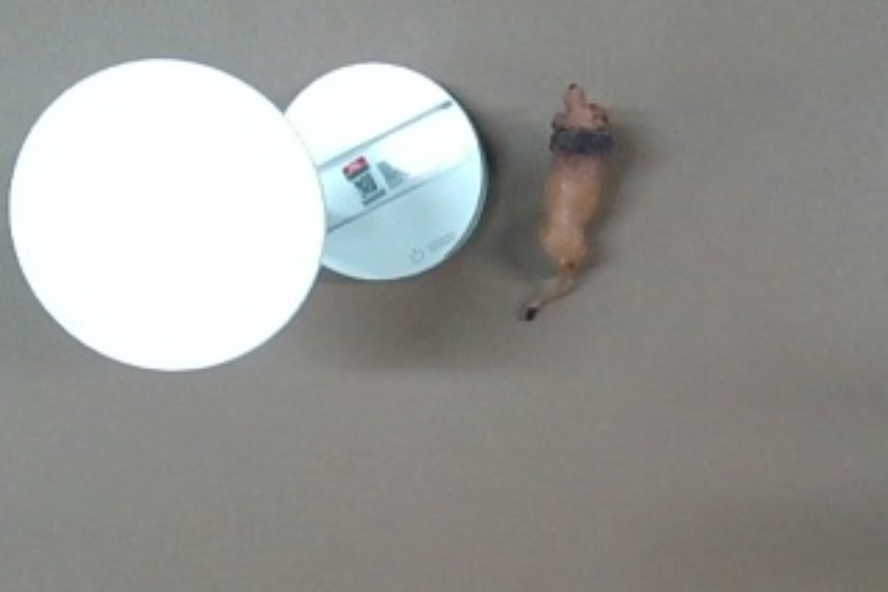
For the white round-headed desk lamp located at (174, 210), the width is 10 centimeters.
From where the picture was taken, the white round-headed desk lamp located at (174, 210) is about 41 centimeters away.
